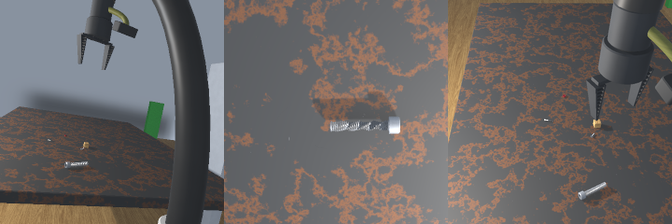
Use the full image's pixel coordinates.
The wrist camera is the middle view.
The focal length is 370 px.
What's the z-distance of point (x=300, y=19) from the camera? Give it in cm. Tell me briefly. In camera coordinates, point (x=300, y=19) has a depth of 39.0 centimeters.
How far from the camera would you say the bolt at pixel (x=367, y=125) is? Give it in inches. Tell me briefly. From the lens, the bolt at pixel (x=367, y=125) is about 15.7 inches away.
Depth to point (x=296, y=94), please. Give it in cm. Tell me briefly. The z-distance from the camera to point (x=296, y=94) is 41.0 centimeters.
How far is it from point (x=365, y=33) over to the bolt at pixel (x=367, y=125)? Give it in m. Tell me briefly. Measured point to point, point (x=365, y=33) and the bolt at pixel (x=367, y=125) are 0.097 meters apart.
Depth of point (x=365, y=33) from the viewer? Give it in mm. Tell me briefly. The depth of point (x=365, y=33) is 388 millimeters.
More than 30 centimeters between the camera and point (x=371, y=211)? Yes
